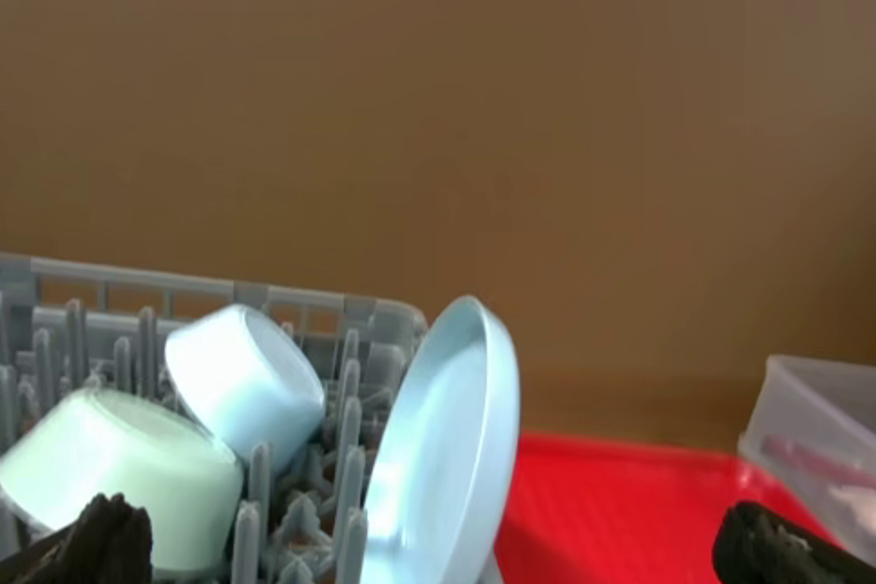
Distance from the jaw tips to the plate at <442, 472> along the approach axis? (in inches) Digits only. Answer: 7.8
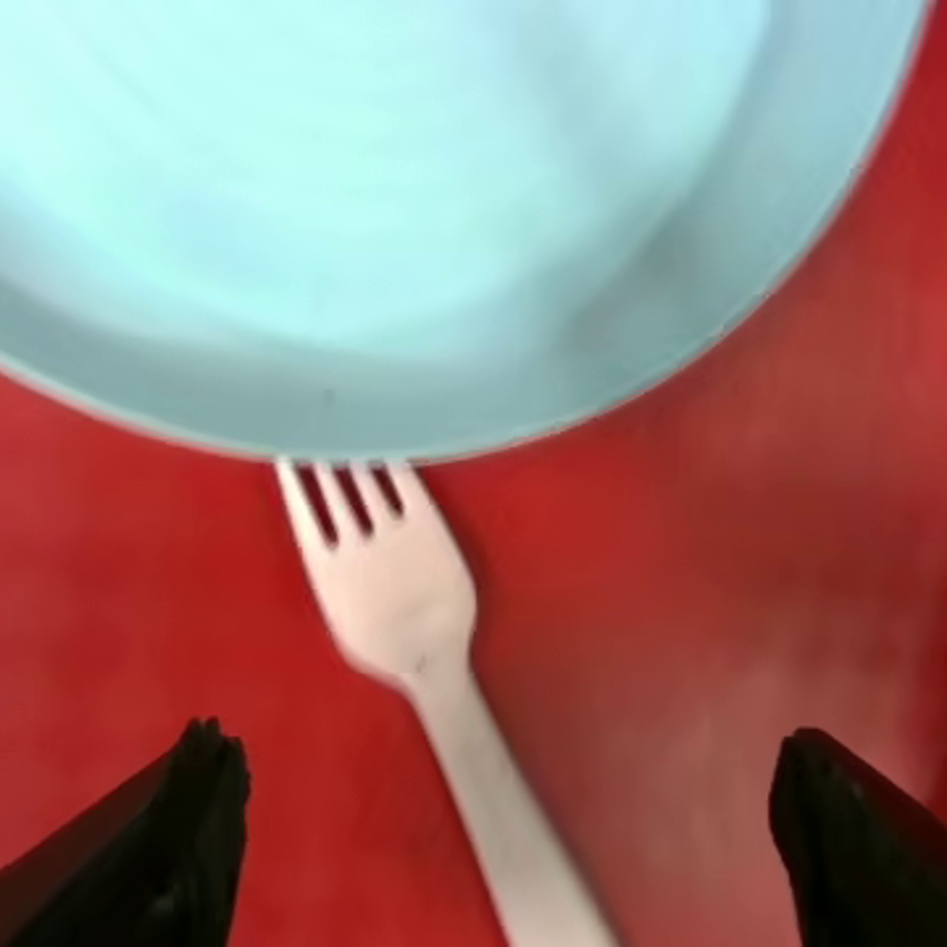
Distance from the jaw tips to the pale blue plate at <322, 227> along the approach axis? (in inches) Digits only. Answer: 2.9
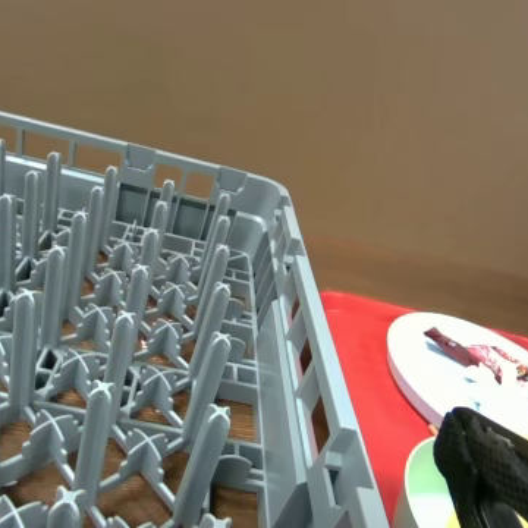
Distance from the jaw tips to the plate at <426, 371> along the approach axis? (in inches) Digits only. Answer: 10.5
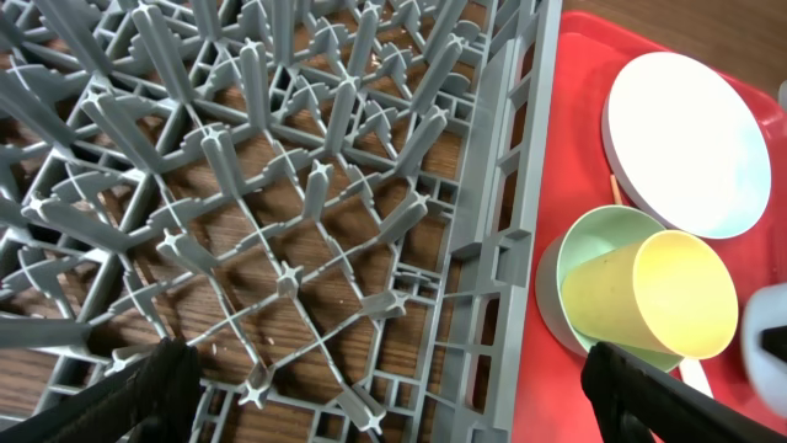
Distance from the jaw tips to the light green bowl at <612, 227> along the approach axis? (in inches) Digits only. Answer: 8.2
